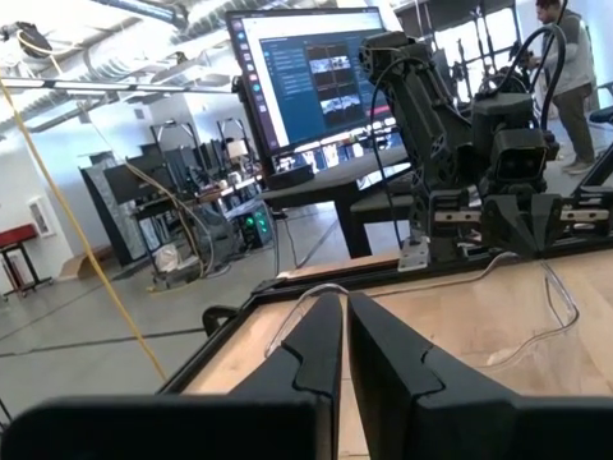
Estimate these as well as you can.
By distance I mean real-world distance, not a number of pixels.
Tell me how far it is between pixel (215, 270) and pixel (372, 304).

Looks like 478 centimetres.

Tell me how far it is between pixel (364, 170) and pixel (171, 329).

Looks like 257 centimetres.

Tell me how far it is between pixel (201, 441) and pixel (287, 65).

Looks like 137 centimetres.

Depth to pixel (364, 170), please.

Estimated at 132 centimetres.

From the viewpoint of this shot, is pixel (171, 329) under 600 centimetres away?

yes

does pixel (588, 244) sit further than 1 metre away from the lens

no

